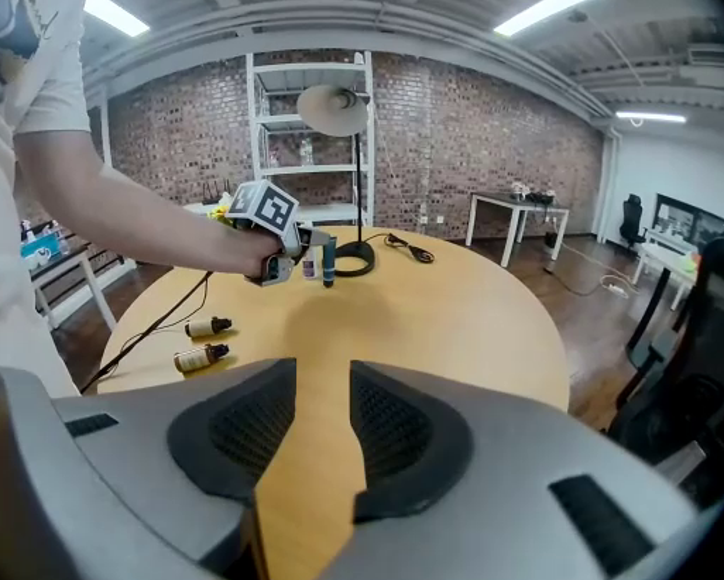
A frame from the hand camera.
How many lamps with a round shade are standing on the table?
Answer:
There is one lamp on the table.
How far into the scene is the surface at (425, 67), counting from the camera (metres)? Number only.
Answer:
1.67
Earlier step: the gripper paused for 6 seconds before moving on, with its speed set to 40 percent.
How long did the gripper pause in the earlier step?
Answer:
6 seconds
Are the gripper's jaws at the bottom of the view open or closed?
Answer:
The jaws are open, with a gap between them.
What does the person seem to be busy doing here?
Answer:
Arranging small bottles on a table
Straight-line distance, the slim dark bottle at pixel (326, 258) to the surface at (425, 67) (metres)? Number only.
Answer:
2.89
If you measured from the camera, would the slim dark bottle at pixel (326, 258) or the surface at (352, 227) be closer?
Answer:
slim dark bottle at pixel (326, 258)
